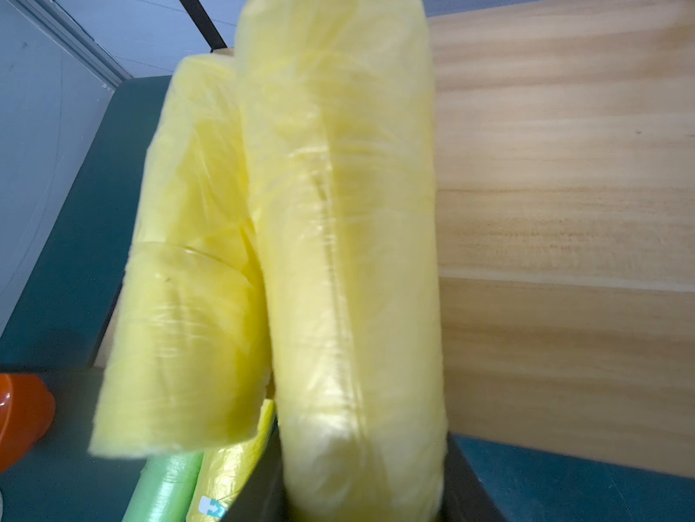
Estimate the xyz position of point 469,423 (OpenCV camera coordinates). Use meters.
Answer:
(0.045, 0.055, 0.107)

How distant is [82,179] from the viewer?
0.483 metres

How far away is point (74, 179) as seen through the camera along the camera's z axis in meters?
0.507

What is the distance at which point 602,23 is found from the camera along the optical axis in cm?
14.0

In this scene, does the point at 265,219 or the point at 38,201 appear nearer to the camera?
the point at 265,219

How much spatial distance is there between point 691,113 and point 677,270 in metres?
0.066

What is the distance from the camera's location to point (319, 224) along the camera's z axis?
0.060 metres

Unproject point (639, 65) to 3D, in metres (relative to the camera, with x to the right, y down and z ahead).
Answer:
(0.132, -0.083, 0.128)

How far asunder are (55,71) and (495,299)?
68.8cm

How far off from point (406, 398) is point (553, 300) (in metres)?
0.085

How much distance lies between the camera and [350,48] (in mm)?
64

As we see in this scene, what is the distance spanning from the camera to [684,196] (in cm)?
10.7

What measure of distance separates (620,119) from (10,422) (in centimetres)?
53.0

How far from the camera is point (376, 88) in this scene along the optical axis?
0.213 feet

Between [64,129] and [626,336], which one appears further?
[64,129]

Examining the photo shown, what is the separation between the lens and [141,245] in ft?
0.306

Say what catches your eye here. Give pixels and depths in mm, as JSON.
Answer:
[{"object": "yellow roll", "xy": [346, 270], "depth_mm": 59}]

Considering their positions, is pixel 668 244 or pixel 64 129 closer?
pixel 668 244
